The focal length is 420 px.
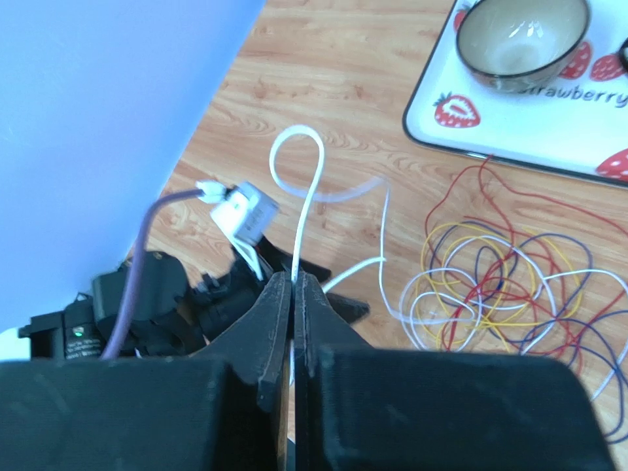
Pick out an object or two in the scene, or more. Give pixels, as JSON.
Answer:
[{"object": "white cable", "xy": [297, 129]}]

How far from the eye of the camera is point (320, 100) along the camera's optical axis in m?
0.655

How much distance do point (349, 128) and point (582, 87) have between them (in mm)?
283

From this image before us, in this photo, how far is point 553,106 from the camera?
49.5cm

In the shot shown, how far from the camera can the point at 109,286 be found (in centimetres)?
29.2

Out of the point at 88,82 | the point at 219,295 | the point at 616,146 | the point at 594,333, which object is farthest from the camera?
the point at 88,82

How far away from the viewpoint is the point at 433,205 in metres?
0.524

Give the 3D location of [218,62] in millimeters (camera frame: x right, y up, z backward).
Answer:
(-179, 325, -781)

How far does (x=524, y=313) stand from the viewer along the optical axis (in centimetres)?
44.5

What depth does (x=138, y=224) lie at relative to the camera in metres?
0.781

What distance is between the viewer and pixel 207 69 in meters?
0.770

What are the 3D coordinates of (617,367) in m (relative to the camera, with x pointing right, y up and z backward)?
(0.278, -0.121, -0.398)

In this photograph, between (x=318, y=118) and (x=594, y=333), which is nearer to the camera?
(x=594, y=333)

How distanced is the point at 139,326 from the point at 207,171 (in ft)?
1.546

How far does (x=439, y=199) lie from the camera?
1.716ft

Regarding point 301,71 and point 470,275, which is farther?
point 301,71

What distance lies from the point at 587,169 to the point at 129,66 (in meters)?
0.655

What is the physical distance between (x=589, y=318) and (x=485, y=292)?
0.314ft
